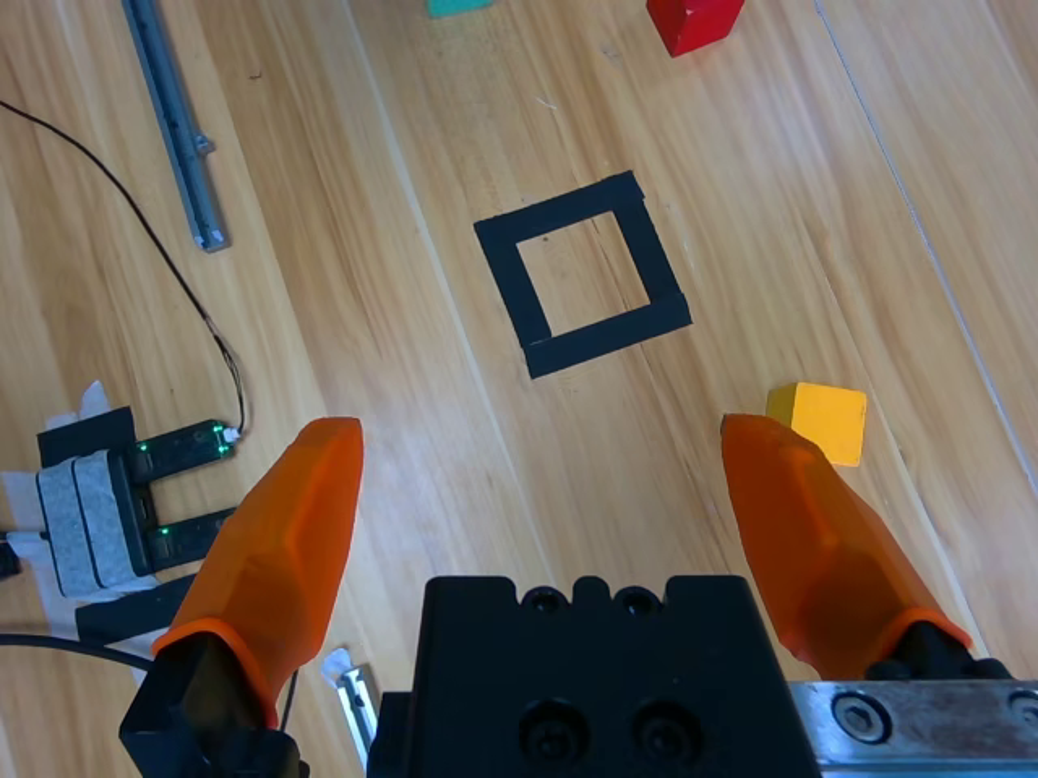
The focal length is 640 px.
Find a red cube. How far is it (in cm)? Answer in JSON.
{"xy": [690, 25], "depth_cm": 37.3}
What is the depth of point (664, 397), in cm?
37.5
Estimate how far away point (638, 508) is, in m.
0.367
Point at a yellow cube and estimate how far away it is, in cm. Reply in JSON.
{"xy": [827, 414], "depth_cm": 33.4}
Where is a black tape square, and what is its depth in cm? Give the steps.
Location: (549, 352)
Opposite edges: (504, 302), (660, 246)
Apparent size = √((660 - 504)² + (302 - 246)²) = 166 px
True size ≈ 10.0 cm
Distance = focal length × true size / apparent size = 640 × 10.0 / 166 = 38.6 cm
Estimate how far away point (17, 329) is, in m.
0.375
